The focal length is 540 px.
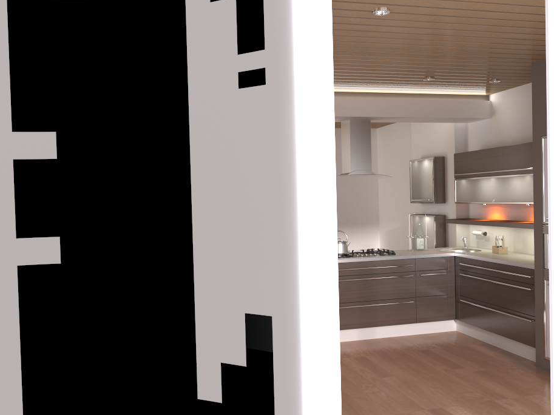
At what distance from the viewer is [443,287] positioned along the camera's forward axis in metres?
6.06

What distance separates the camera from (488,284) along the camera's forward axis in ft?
18.1

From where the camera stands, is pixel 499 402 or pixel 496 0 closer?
pixel 496 0

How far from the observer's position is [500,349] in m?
5.42

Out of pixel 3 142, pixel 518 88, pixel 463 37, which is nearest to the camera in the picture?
pixel 3 142

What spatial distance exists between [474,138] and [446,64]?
2104mm

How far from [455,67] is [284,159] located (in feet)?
11.1

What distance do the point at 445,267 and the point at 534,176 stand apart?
160cm

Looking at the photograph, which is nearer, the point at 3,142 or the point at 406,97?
the point at 3,142

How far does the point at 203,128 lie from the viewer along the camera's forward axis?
1958mm

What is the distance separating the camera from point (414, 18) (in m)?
3.47

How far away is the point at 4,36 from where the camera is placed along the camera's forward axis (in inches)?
70.0

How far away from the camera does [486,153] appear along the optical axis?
5.90 metres

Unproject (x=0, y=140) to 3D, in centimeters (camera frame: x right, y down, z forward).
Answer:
(-92, -22, 178)

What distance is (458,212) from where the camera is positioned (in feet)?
22.2

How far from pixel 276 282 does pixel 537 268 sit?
11.9ft

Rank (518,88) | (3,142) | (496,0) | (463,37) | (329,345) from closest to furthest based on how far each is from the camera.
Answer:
1. (3,142)
2. (329,345)
3. (496,0)
4. (463,37)
5. (518,88)

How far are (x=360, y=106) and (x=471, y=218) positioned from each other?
211 cm

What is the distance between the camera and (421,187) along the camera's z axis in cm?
721

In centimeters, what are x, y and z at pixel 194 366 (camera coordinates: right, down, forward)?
(-30, 58, 196)

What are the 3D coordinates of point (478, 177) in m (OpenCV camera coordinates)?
(2.24, -0.33, 6.04)

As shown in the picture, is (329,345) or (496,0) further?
(496,0)

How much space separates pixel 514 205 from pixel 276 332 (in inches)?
186
